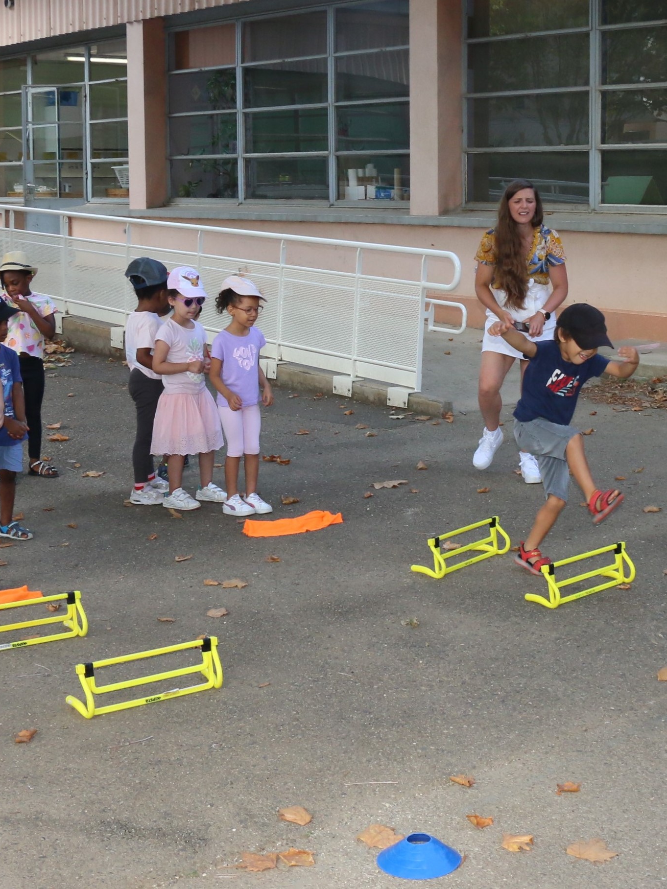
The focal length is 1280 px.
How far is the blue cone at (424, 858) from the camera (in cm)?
385.2
